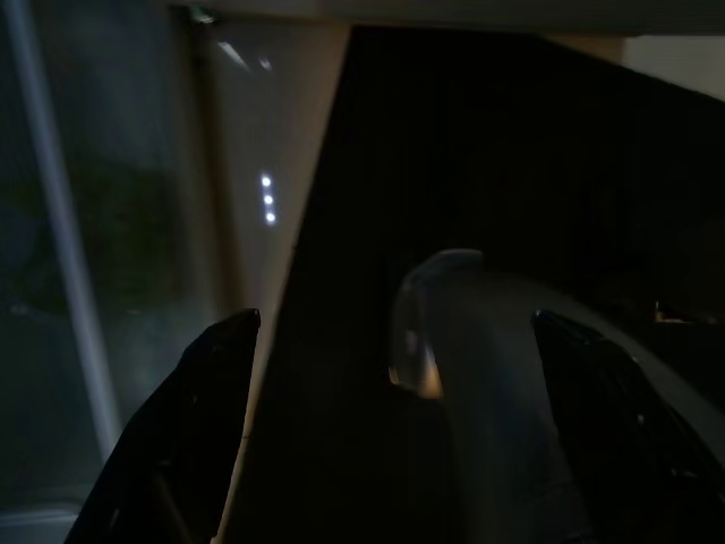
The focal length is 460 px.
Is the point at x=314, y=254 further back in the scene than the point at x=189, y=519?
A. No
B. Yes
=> B.
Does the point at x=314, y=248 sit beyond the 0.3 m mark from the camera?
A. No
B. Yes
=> B.
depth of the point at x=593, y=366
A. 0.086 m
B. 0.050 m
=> A.
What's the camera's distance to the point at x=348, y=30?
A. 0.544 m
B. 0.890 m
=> A.
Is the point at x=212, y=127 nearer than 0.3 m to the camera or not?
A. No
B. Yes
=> A.
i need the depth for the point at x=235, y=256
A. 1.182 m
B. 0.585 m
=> B.
